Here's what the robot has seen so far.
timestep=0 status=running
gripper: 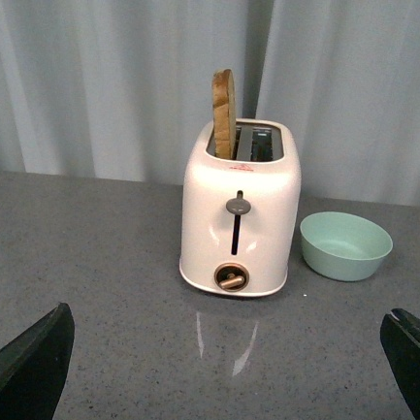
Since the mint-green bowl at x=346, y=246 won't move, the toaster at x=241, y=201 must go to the right in the image to meet it.
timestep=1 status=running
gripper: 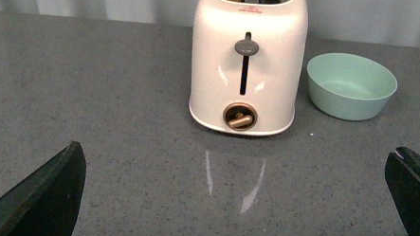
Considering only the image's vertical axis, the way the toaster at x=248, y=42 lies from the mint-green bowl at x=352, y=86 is up.
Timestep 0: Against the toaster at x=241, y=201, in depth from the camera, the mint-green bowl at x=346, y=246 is farther.
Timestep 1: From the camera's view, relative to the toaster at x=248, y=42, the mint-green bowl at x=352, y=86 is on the right.
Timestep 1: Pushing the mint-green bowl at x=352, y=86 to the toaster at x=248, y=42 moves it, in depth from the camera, closer
